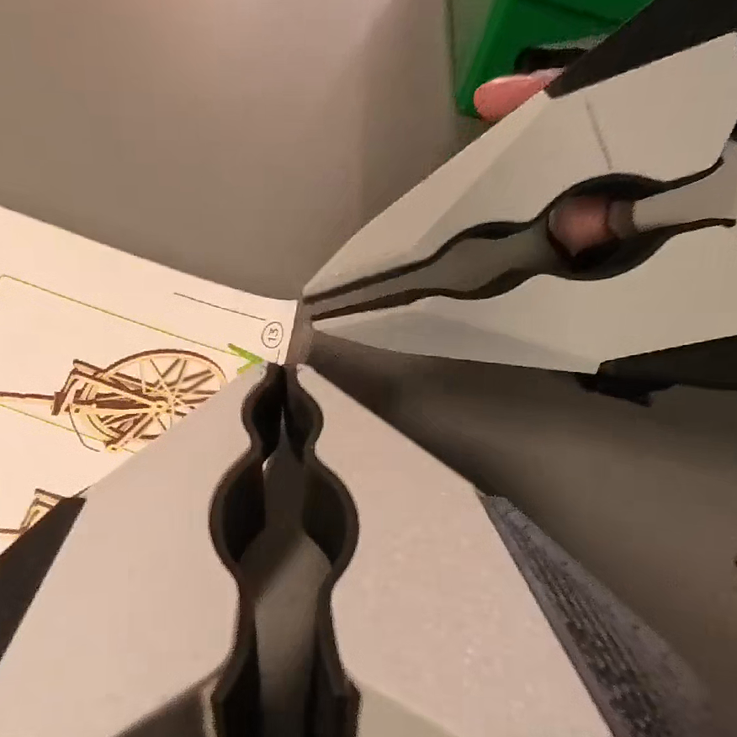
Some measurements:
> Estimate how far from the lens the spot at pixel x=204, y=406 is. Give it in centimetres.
Around 11.4 cm
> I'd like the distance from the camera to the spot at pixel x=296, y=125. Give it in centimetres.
Around 26.2 cm
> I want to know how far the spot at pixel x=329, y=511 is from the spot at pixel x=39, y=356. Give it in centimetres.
Around 9.9 cm
